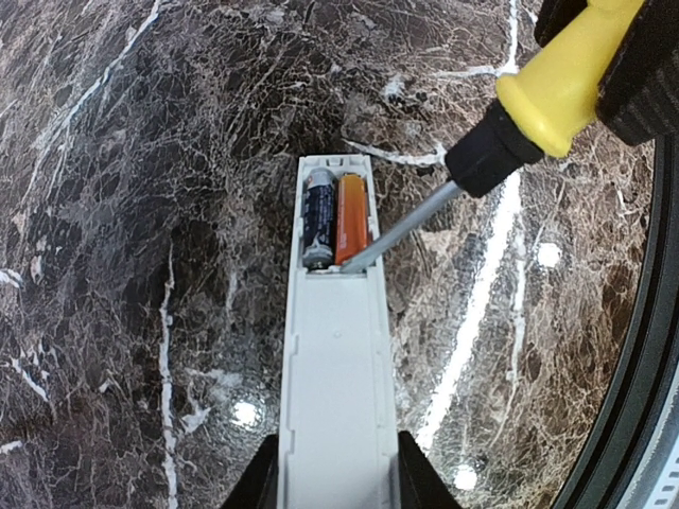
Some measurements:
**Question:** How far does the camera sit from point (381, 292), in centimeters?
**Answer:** Maybe 10.4 cm.

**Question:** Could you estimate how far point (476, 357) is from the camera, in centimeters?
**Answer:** 15.5 cm, roughly.

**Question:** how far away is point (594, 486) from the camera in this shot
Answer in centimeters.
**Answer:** It's about 14.5 cm away.

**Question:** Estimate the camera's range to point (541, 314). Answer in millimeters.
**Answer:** 155 mm or so.

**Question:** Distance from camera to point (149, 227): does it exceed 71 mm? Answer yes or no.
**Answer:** yes

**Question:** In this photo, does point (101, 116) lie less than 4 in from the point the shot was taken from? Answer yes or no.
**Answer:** no

